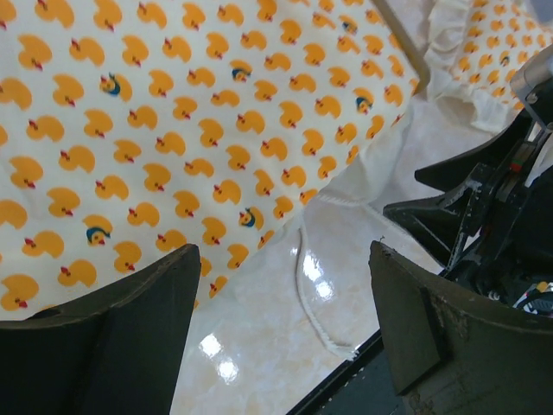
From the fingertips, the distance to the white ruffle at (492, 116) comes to 16.1 in.
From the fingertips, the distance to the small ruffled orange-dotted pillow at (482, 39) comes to 15.5 in.
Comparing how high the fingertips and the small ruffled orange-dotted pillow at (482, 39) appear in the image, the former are lower.
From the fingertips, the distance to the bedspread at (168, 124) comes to 4.0 in.
